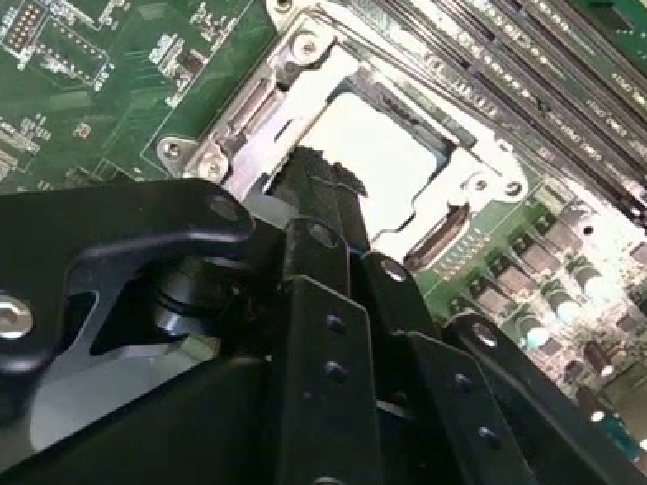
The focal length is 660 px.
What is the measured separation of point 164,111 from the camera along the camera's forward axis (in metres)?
0.195

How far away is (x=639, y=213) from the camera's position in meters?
0.210

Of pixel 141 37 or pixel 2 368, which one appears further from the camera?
pixel 141 37

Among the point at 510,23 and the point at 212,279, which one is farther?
the point at 510,23

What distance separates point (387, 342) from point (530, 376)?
27 mm

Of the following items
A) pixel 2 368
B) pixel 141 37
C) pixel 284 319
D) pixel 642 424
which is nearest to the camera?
pixel 2 368

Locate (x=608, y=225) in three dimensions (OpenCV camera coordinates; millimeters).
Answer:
(94, -6, 225)

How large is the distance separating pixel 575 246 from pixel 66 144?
0.169 meters

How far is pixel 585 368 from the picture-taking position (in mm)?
254

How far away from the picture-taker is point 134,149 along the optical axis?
200mm

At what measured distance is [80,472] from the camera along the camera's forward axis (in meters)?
0.061

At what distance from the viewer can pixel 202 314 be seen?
0.355 ft

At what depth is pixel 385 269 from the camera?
0.418ft

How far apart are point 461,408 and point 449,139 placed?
124 mm

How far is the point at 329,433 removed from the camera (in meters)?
0.073

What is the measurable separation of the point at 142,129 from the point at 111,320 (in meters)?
0.109

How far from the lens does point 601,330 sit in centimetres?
24.6

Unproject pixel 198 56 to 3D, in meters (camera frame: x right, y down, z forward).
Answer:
(-0.036, -0.054, 0.187)

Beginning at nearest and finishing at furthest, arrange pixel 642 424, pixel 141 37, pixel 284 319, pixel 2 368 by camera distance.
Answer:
pixel 2 368 → pixel 284 319 → pixel 141 37 → pixel 642 424

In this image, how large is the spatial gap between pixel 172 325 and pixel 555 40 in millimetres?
144

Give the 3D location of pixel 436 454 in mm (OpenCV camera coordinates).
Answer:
(14, 27, 84)

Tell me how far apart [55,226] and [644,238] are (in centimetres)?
20.4

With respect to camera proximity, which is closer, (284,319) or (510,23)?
(284,319)
